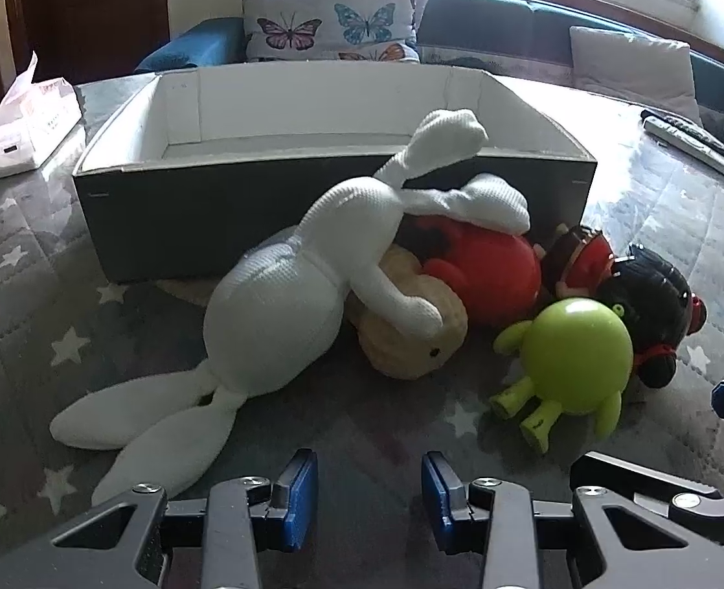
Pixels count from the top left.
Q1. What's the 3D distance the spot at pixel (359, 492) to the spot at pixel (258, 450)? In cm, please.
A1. approximately 4.3 centimeters

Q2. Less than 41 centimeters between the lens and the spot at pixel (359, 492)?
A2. yes

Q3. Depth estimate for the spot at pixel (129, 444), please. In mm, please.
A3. approximately 163 millimeters

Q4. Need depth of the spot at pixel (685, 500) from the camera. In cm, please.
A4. approximately 8.6 centimeters

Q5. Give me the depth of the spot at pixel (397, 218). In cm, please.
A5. approximately 19.5 centimeters

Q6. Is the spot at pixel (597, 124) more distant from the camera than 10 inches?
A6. yes

